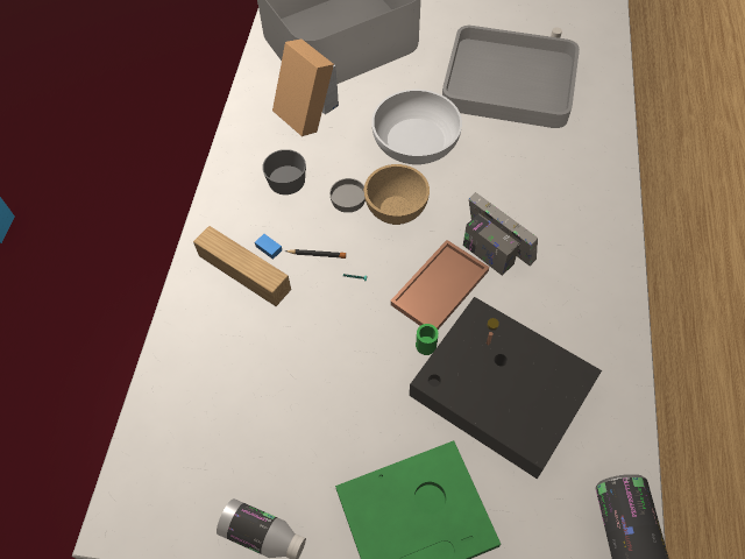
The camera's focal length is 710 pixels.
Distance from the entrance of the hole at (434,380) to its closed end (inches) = 0.6 inches
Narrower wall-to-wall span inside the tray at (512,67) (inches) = 7.4 inches
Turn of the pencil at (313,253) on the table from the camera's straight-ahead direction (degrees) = 83°
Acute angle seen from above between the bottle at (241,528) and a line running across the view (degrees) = 23°
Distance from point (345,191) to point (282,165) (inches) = 5.0 inches
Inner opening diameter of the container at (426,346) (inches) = 0.9 inches
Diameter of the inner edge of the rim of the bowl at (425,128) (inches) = 5.9 inches
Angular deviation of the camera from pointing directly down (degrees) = 31°
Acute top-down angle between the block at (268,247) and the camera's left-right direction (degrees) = 40°
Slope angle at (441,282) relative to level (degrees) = 0°
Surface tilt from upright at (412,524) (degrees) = 90°
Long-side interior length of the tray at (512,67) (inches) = 8.7 inches
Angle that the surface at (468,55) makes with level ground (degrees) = 0°
